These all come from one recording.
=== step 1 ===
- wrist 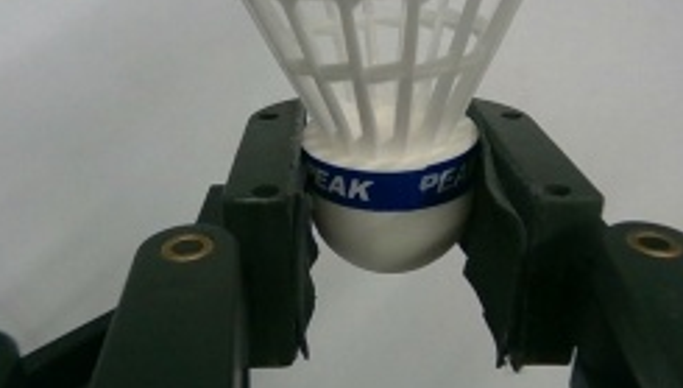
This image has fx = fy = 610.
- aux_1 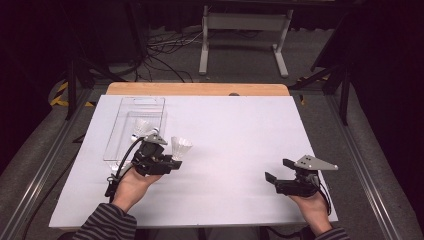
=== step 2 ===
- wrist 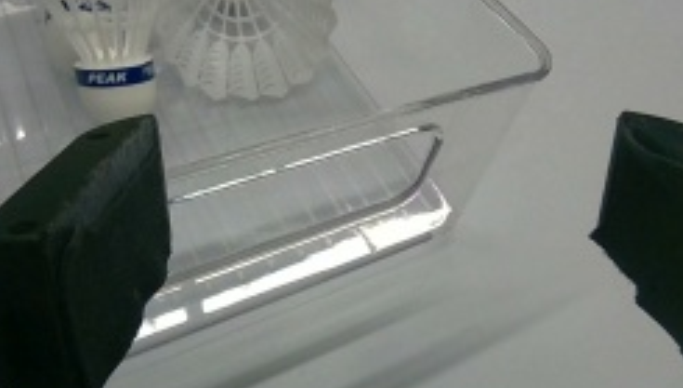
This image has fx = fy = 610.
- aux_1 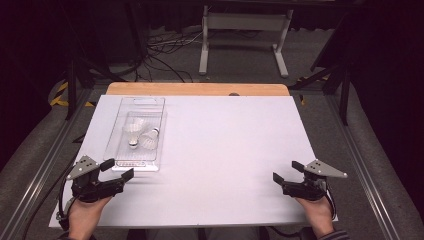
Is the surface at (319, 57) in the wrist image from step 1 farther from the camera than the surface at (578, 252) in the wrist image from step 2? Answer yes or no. No.
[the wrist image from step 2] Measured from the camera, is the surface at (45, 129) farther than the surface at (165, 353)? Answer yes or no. Yes.
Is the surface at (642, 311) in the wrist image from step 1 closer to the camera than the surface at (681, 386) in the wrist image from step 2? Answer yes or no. Yes.
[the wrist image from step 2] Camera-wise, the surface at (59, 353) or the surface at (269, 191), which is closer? The surface at (59, 353).
